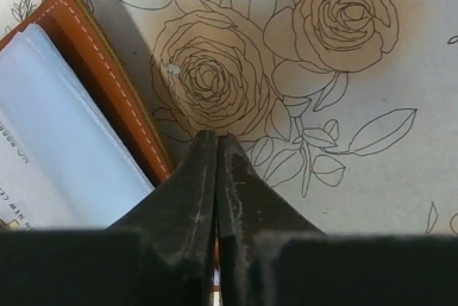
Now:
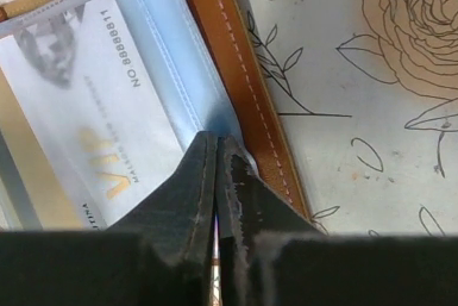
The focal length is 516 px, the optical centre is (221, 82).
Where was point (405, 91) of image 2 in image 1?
hidden
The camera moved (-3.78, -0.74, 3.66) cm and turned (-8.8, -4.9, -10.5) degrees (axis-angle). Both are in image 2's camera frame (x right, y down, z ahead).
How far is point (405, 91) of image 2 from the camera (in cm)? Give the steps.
Match in image 1: hidden, so can't triangulate
Depth ≈ 12.1 cm
